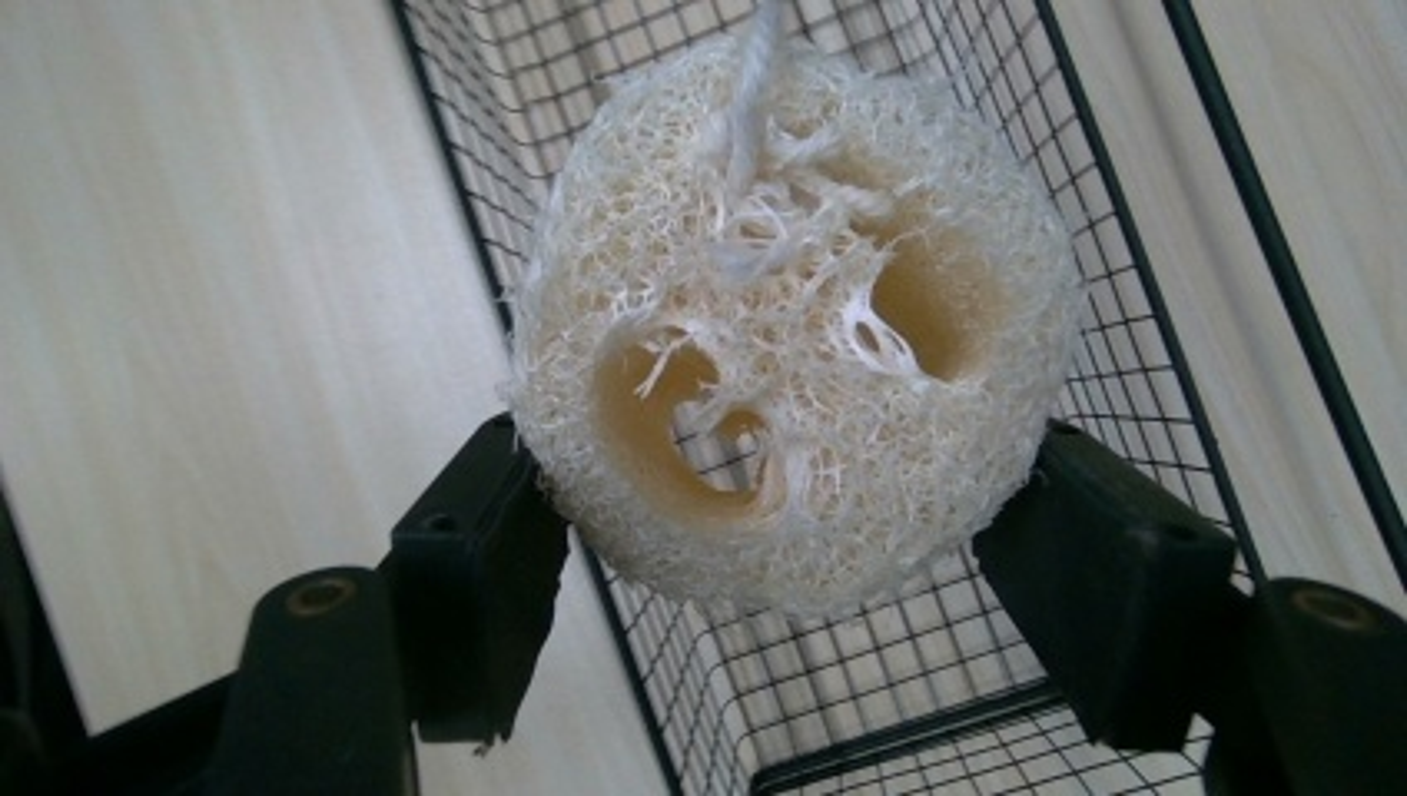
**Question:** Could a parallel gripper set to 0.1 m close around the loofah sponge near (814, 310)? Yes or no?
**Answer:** Yes

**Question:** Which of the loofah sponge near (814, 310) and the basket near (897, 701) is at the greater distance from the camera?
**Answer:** basket

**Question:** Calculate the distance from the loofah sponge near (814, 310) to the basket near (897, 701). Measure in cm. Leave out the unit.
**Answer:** 21.4

